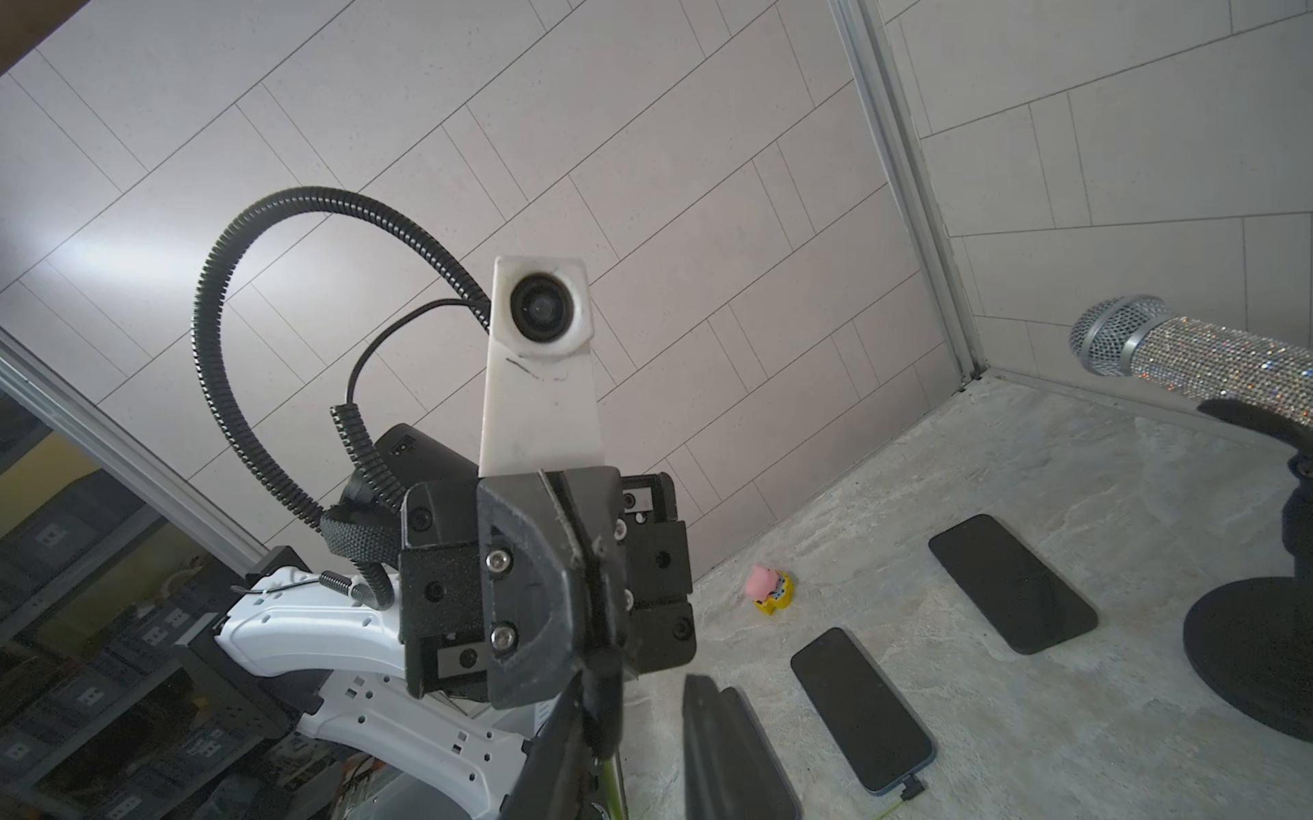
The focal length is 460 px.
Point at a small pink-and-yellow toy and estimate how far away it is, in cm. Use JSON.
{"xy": [768, 588], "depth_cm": 60.4}
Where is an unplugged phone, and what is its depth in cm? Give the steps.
Pixel: (1023, 599)
Opposite edges: (980, 610), (1039, 560)
Size in pixels = √((1039 - 980)² + (610 - 560)²) = 77 px
Actual size ≈ 7.6 cm
Depth = focal length · actual size / size in pixels = 460 · 7.6 / 77 = 45.4 cm
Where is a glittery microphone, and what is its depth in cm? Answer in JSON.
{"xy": [1119, 348], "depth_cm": 29.6}
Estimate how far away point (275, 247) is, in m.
0.557
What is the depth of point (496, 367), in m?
0.172
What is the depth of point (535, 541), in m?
0.116
